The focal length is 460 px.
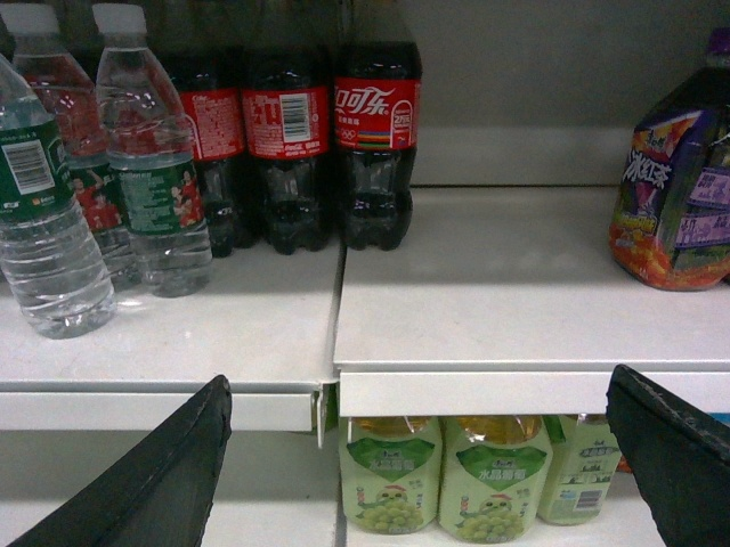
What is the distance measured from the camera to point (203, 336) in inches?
13.79

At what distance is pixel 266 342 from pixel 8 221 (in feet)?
0.60

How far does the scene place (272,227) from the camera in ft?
1.46

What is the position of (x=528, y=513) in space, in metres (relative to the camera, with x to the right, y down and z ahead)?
(0.139, 0.207, 0.408)

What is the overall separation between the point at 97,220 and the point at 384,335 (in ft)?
0.83

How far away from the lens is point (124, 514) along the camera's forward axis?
0.204 feet

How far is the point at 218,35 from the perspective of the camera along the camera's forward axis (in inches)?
17.38

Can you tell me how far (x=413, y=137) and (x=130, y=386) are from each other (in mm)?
305

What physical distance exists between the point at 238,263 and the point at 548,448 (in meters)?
0.33

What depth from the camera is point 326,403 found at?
314 mm

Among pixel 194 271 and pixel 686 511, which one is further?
pixel 194 271

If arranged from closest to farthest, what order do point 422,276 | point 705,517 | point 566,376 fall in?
point 705,517
point 566,376
point 422,276

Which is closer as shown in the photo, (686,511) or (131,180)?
(686,511)

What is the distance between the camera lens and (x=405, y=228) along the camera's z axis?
0.45 meters

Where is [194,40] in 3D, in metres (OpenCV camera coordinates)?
(-0.174, -0.236, 0.437)

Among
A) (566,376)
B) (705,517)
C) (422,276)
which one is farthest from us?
(422,276)

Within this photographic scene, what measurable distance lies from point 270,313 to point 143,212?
0.13 metres

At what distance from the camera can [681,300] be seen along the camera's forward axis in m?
0.37

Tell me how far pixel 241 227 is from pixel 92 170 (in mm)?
137

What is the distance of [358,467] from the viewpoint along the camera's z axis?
405 mm

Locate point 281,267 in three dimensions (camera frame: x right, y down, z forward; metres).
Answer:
(-0.090, -0.016, 0.443)

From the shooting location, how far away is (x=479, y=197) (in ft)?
1.87

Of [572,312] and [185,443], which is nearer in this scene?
[185,443]
